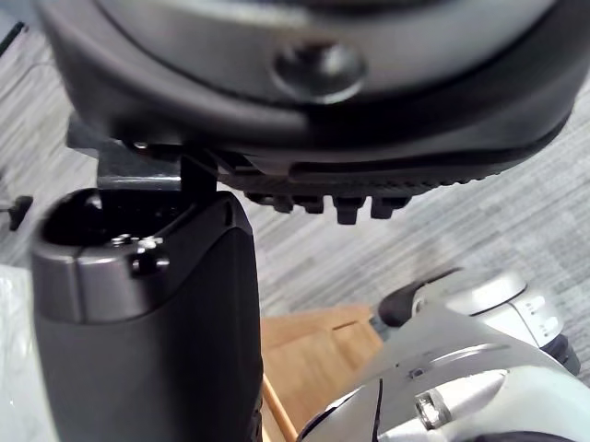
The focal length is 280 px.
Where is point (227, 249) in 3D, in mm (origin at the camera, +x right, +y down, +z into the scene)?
(-18, 6, 70)

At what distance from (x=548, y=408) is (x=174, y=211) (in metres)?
0.133

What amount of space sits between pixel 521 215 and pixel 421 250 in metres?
0.194

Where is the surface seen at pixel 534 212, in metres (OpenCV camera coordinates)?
(0.450, -0.025, 0.534)

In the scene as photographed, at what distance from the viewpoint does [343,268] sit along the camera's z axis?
67.3cm

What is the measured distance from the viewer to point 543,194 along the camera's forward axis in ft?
1.740

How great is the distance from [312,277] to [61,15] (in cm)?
68.6

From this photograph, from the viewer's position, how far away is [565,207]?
0.514 metres

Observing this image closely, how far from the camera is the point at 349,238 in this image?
67.1cm

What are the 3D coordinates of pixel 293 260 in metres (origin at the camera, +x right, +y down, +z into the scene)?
(-0.018, 0.093, 0.730)

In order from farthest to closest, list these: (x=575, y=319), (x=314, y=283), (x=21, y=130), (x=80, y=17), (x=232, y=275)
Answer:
(x=21, y=130), (x=314, y=283), (x=575, y=319), (x=232, y=275), (x=80, y=17)

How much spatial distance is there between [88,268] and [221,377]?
41 mm

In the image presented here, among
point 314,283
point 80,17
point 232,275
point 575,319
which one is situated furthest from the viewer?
point 314,283

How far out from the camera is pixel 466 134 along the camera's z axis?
0.054m

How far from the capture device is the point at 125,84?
4.8 centimetres

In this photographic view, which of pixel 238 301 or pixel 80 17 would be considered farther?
pixel 238 301

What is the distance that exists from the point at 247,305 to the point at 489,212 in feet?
2.058

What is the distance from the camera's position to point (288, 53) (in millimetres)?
44

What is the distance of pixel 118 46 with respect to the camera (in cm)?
4.5

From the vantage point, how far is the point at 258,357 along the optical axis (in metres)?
0.089

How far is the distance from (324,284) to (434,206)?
0.311 m

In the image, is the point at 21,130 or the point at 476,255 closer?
the point at 476,255

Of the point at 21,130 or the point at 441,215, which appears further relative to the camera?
the point at 21,130
